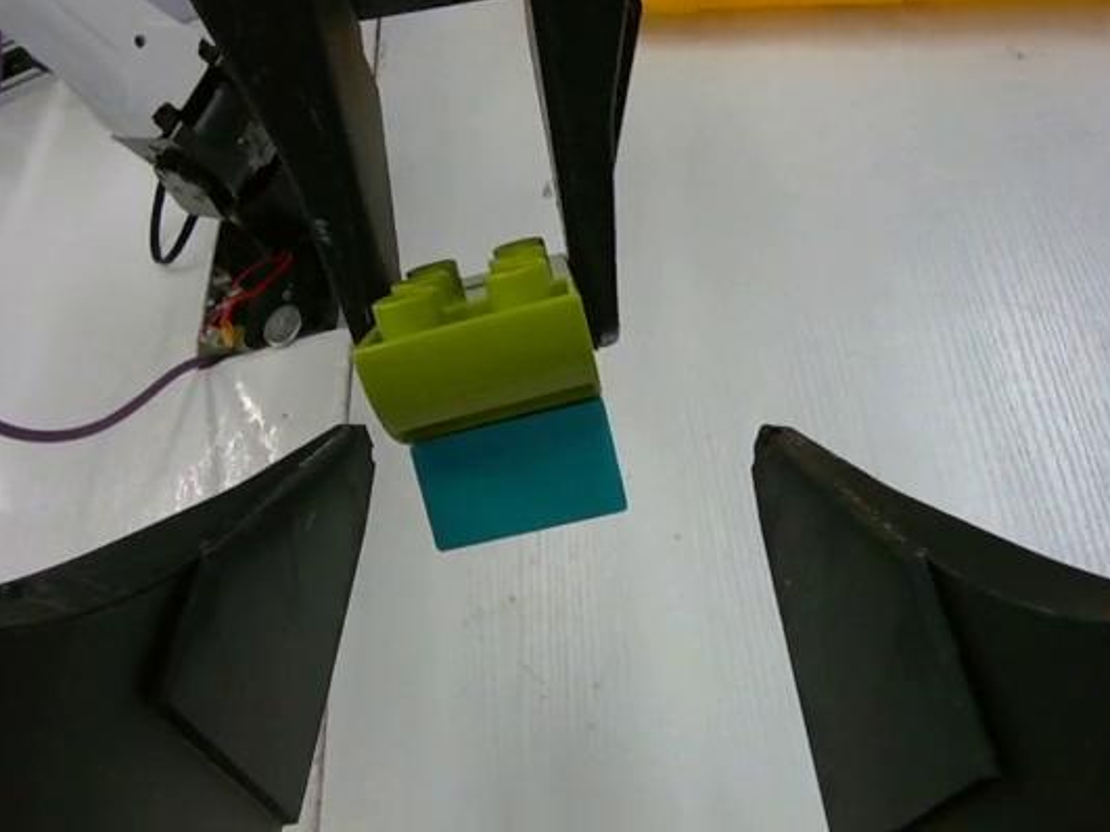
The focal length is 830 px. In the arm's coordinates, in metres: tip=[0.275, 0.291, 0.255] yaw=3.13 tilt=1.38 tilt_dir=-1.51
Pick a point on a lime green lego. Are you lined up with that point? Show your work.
Lime green lego: at (456, 356)
Spot straight below the gripper: (559, 442)
Gap right in the picture ≈ 0.001 m
Gap up in the picture ≈ -0.003 m
Picture right, in the arm's axes = (cos(yaw), sin(yaw)) = (cos(3.13), sin(3.13)) = (-1.000, 0.012)
Picture up, in the arm's axes = (-sin(yaw), cos(yaw)) = (-0.012, -1.000)
Move = gap right × picture right + gap up × picture up = 0.001 × (-1.000, 0.012) + (-0.003) × (-0.012, -1.000) = (-0.001, 0.003) m
Target = tip + move = (0.275, 0.291) + (-0.001, 0.003) = (0.274, 0.294) m
Length of the move = √((-0.001)² + 0.003²) = 0.003 m
Lined up (within 0.02 m)? 0.003 < 0.02, so yes
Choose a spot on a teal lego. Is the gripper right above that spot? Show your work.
Teal lego: at (536, 471)
Spot straight below the gripper: (559, 442)
Gap right in the picture ≈ 0.004 m
Gap up in the picture ≈ -0.013 m
Picture right, in the arm's axes = (cos(yaw), sin(yaw)) = (cos(3.13), sin(3.13)) = (-1.000, 0.012)
Picture up, in the arm's axes = (-sin(yaw), cos(yaw)) = (-0.012, -1.000)
Move = gap right × picture right + gap up × picture up = 0.004 × (-1.000, 0.012) + (-0.013) × (-0.012, -1.000) = (-0.004, 0.013) m
Target = tip + move = (0.275, 0.291) + (-0.004, 0.013) = (0.271, 0.304) m
Length of the move = √((-0.004)² + 0.013²) = 0.014 m
Lined up (within 0.02 m)? 0.014 < 0.02, so yes
